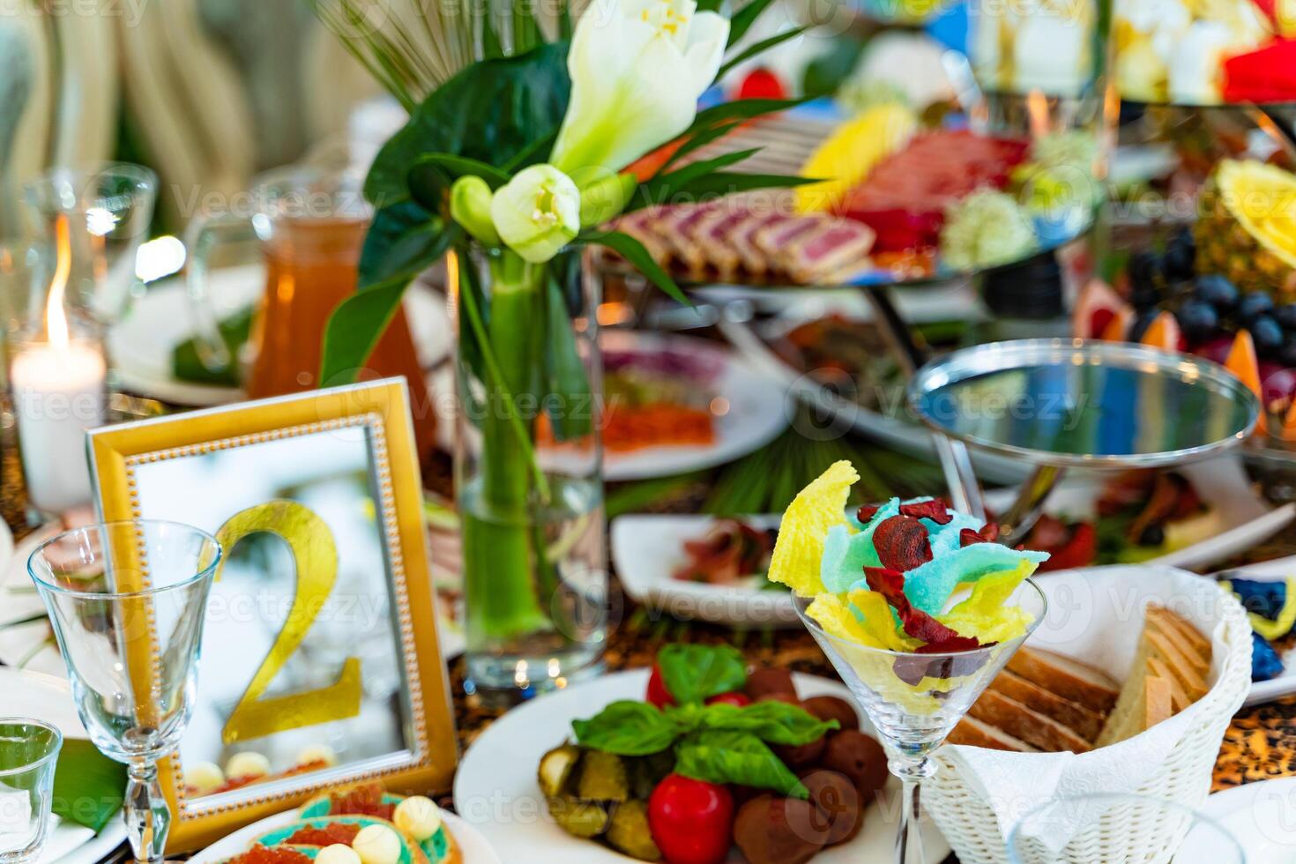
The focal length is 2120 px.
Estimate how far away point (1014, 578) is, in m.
0.88
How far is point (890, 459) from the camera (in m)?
1.35
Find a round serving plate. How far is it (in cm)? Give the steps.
Location: (1085, 405)
Endpoints: (909, 391), (1256, 414)
Apparent size = √((1256 − 909)² + (414 − 391)²) = 348 px
Actual size ≈ 19.2 cm
Distance from the camera = focal length × actual size ÷ apparent size = 2120 × 19.2 ÷ 348 = 117.0 cm
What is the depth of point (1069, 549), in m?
1.20
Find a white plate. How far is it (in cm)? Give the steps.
Location: (730, 427)
Endpoints: (437, 411), (787, 408)
Apparent size = √((787 − 437)² + (411 − 408)²) = 350 px
Actual size ≈ 23.1 cm
Distance from the camera = focal length × actual size ÷ apparent size = 2120 × 23.1 ÷ 350 = 139.9 cm
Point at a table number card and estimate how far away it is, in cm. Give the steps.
Location: (297, 598)
Endpoints: (270, 399), (324, 788)
Apparent size = √((324 − 270)² + (788 − 399)²) = 393 px
Actual size ≈ 18.9 cm
Distance from the camera = focal length × actual size ÷ apparent size = 2120 × 18.9 ÷ 393 = 102.0 cm
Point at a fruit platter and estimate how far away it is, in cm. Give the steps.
Location: (880, 202)
Endpoints: (620, 229), (1091, 179)
Apparent size = √((1091 − 620)² + (229 − 179)²) = 474 px
Actual size ≈ 29.7 cm
Distance from the camera = focal length × actual size ÷ apparent size = 2120 × 29.7 ÷ 474 = 132.8 cm
